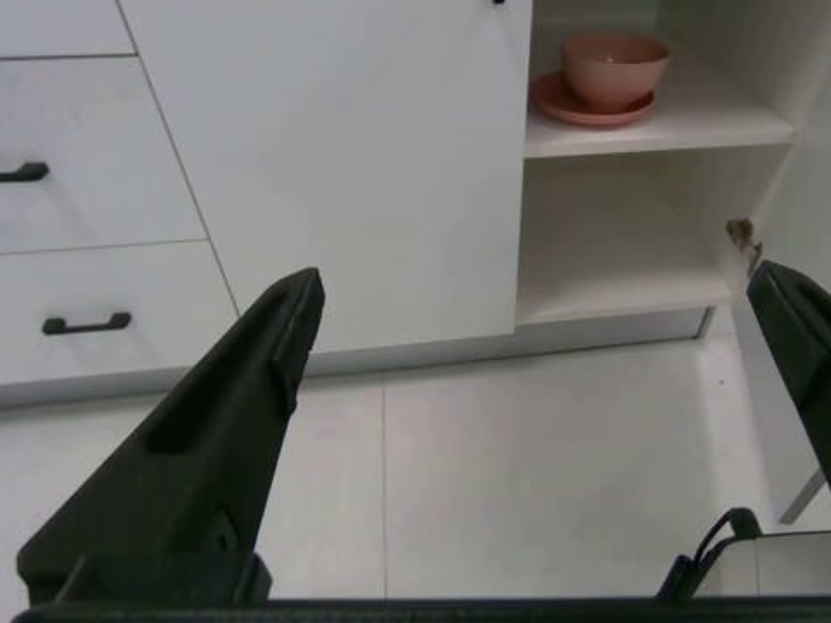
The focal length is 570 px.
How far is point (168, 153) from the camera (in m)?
0.607
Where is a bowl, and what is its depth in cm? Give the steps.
Location: (627, 78)
Edge pixels: (563, 72), (662, 72)
Size in the image = 662 − 563 = 99 px
True size ≈ 12.5 cm
Depth = focal length × true size / size in the image = 570 × 12.5 / 99 = 72.0 cm
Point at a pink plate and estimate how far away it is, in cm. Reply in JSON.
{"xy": [558, 102], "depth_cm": 74.6}
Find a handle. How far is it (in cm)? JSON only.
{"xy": [30, 172], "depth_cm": 58.4}
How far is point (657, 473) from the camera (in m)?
0.811
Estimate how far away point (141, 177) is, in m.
0.618
